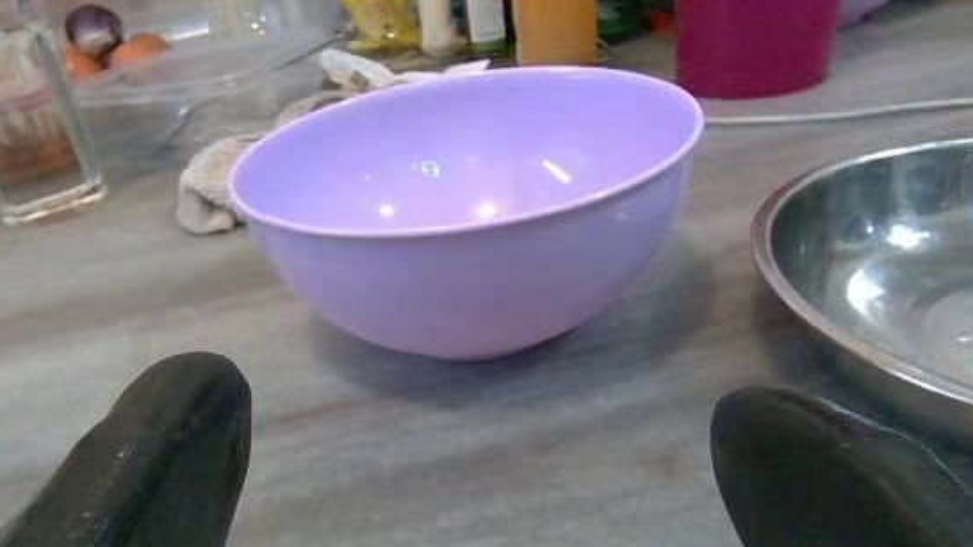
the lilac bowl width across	11 cm
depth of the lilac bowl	27 cm
